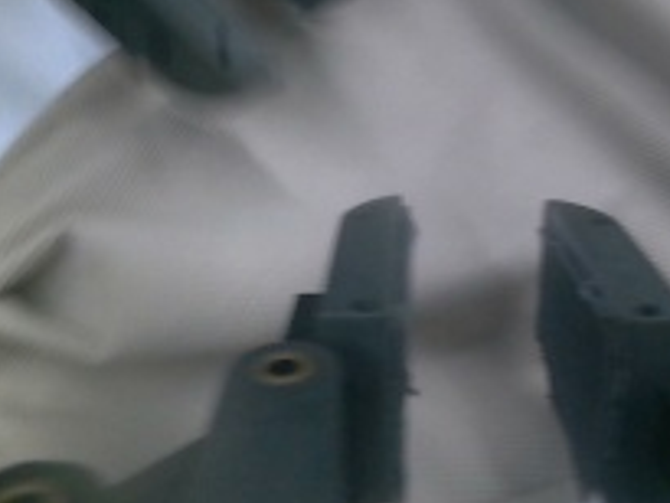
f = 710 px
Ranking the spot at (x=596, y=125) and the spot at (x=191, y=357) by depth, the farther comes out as the spot at (x=596, y=125).
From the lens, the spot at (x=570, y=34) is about 16.1 centimeters away.
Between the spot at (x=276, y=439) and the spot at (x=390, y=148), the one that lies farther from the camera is the spot at (x=390, y=148).
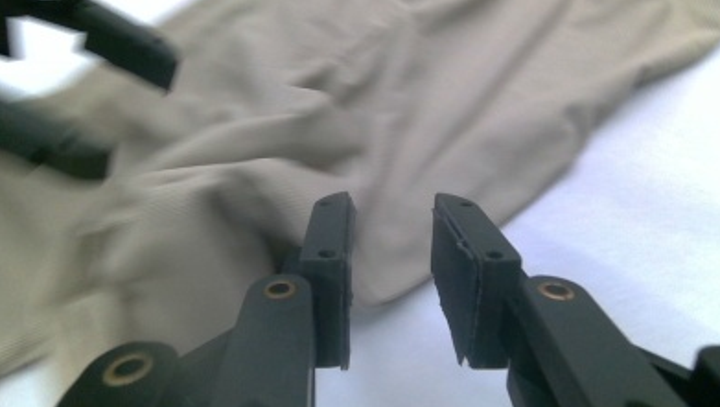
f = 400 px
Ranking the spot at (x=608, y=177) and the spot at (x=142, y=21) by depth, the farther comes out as the spot at (x=142, y=21).
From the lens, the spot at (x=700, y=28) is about 20.1 centimeters away.
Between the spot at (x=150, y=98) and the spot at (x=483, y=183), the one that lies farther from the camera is the spot at (x=150, y=98).
